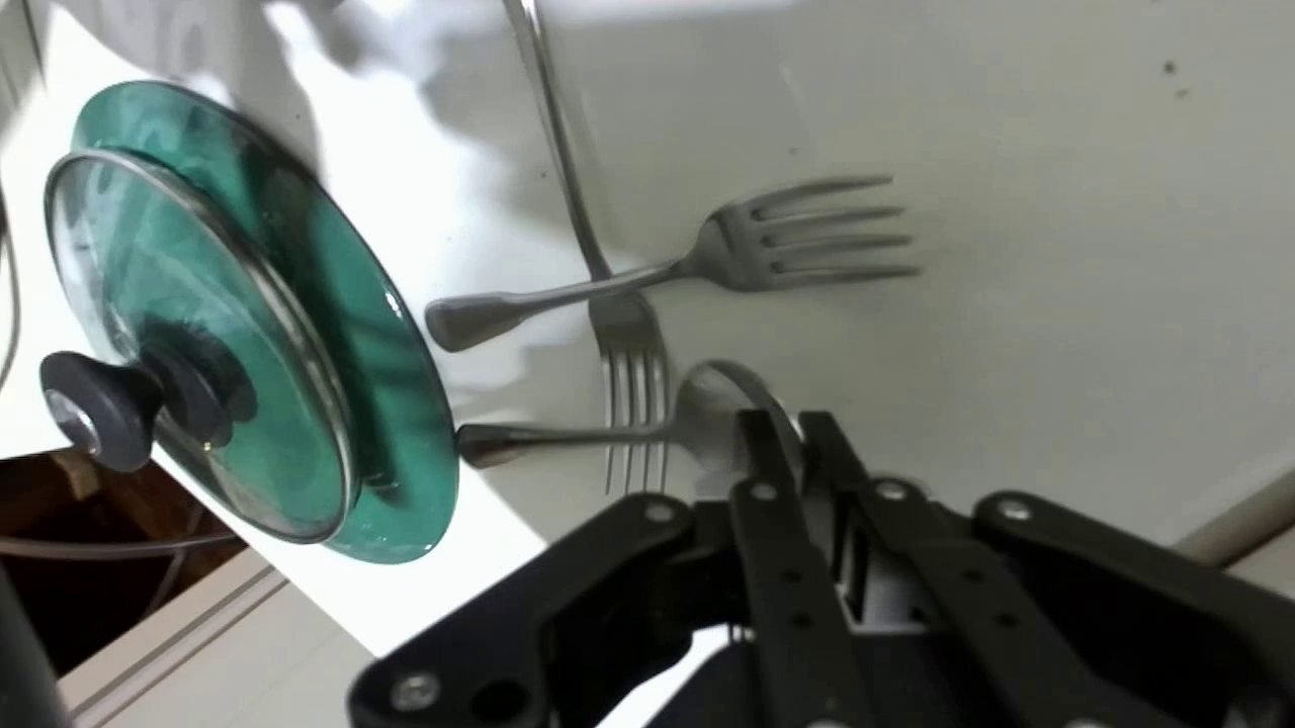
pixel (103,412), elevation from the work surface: 7.2 cm.
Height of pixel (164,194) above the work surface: 2.8 cm.
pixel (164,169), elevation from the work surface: 1.9 cm.
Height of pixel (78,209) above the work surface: 2.6 cm.
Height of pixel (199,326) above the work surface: 2.7 cm.
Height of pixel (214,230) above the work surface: 2.7 cm.
